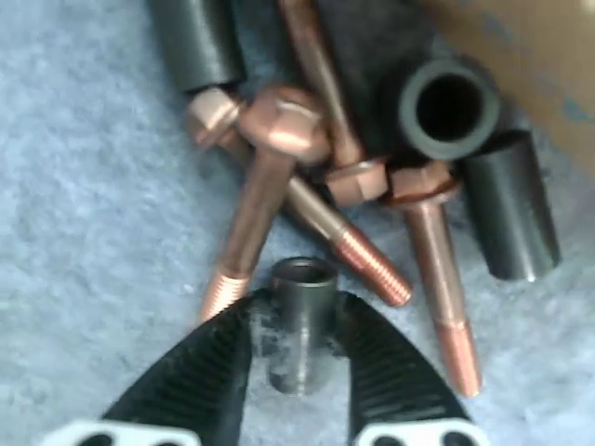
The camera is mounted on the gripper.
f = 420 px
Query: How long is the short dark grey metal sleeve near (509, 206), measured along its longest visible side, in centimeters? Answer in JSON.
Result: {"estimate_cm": 3.5}
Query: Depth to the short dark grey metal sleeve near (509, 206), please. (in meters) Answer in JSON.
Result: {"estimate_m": 0.098}
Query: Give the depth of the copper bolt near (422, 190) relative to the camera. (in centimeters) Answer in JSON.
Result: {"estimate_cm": 9.8}
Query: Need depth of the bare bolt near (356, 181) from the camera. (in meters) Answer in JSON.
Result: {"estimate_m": 0.096}
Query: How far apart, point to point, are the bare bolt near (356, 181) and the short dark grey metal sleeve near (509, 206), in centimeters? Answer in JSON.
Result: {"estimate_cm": 3.6}
